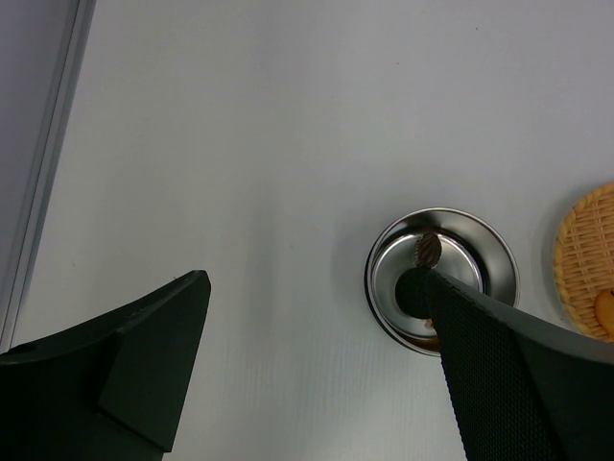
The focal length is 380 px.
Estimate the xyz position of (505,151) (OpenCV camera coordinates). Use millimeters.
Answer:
(196, -81, 378)

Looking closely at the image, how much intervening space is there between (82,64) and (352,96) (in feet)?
1.08

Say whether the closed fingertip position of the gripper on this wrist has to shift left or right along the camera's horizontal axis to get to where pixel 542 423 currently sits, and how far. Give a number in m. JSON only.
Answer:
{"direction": "right", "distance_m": 0.043}

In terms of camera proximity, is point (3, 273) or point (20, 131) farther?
point (20, 131)

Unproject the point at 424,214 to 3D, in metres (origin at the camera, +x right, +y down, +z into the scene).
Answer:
(0.100, -0.015, 0.333)

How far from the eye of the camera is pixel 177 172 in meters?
0.40

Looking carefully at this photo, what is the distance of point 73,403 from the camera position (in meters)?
0.07

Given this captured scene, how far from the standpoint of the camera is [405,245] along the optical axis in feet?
1.16

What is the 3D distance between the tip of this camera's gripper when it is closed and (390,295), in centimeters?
21.5

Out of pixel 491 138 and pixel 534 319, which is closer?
pixel 534 319

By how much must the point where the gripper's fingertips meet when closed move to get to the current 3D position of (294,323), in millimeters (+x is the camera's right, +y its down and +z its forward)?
(-18, 68, 205)

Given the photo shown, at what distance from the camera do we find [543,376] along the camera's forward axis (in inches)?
2.78

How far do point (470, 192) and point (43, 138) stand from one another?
18.84 inches

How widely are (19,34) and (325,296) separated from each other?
1.540 feet

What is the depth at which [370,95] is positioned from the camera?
40.5 cm

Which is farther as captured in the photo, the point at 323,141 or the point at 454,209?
the point at 323,141

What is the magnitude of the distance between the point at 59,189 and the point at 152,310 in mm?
391

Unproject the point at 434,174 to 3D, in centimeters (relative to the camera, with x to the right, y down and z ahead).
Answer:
(12.3, -5.7, 37.8)

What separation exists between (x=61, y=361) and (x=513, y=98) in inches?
17.53

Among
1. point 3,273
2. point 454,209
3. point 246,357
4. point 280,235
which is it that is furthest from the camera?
point 3,273

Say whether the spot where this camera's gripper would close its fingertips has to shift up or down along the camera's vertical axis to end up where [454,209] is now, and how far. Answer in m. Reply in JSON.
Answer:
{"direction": "up", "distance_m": 0.038}

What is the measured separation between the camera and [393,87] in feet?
1.33

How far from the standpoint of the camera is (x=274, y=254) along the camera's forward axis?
371 millimetres

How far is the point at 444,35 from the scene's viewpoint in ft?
1.37

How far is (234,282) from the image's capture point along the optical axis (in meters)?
0.37

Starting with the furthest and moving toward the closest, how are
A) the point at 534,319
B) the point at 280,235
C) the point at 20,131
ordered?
the point at 20,131
the point at 280,235
the point at 534,319

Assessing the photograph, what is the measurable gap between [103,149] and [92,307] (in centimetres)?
17.5
